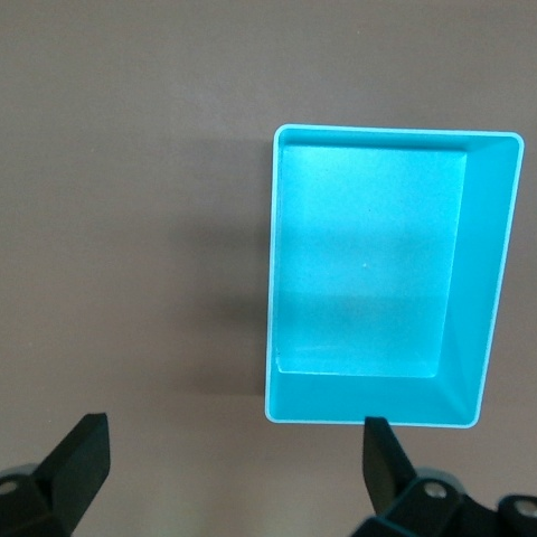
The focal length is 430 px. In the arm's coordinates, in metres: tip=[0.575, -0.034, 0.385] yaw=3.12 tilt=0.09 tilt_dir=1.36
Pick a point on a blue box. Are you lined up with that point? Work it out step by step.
Blue box: pixel (392, 218)
Going straight down, the gripper lands at: (262, 254)
Gap right in the picture ≈ 0.157 m
Gap up in the picture ≈ 0.043 m
Picture right, in the arm's axes = (cos(yaw), sin(yaw)) = (cos(3.12), sin(3.12)) = (-1.000, 0.022)
Picture up, in the arm's axes = (-sin(yaw), cos(yaw)) = (-0.022, -1.000)
Move = gap right * picture right + gap up * picture up = 0.157 * (-1.000, 0.022) + 0.043 * (-0.022, -1.000) = (-0.158, -0.040) m
Goal = tip + move = (0.575, -0.034) + (-0.158, -0.040) = (0.417, -0.074) m
Length of the move = sqrt((-0.158)^2 + (-0.040)^2) = 0.163 m
Lined up (within 0.02 m)? 0.163 >= 0.02, so no
